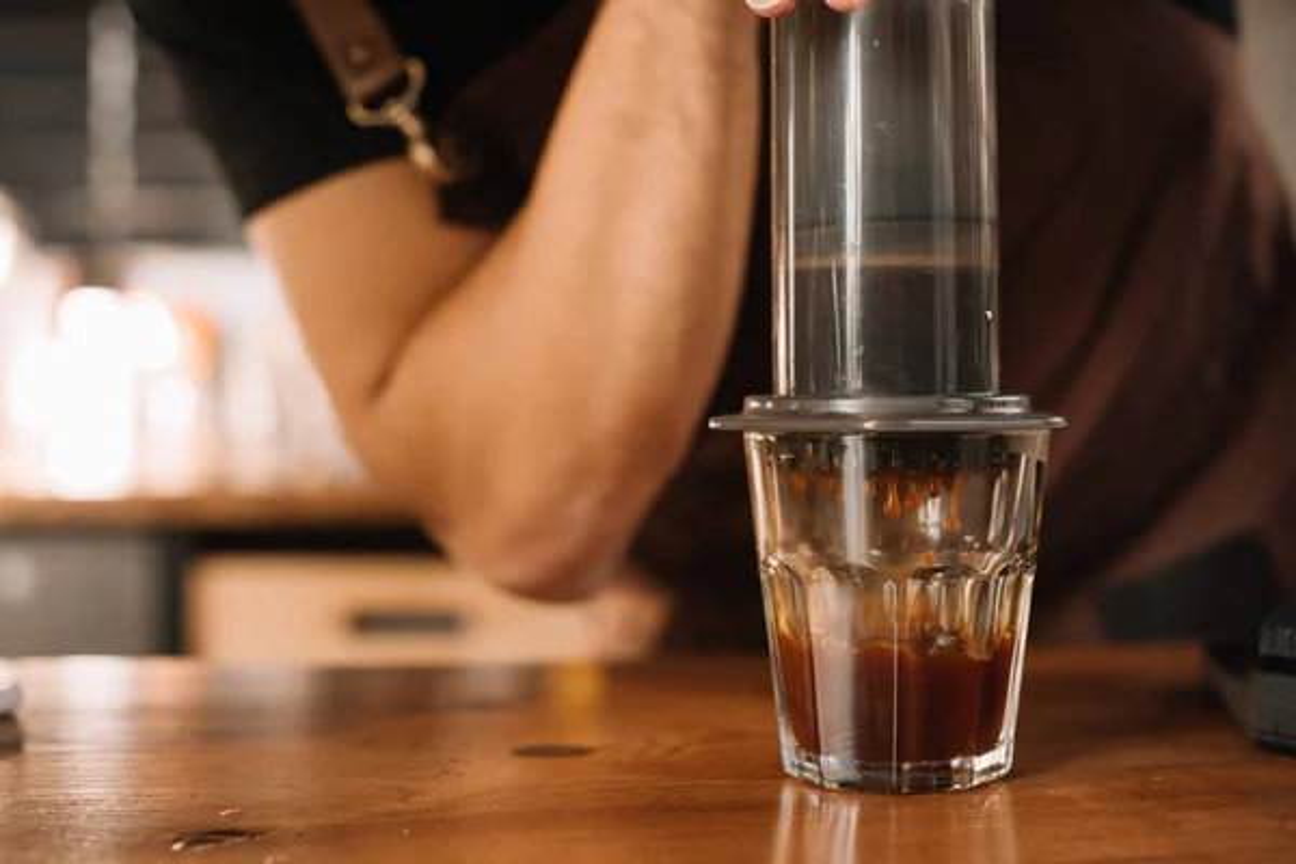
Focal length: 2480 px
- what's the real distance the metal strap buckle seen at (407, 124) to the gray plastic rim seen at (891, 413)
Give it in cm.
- Estimated: 34 cm.
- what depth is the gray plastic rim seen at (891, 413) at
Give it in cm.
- Somewhere near 72 cm.
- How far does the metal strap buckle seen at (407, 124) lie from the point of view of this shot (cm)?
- The depth is 100 cm.
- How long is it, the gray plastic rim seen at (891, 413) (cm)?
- Estimated 10 cm.
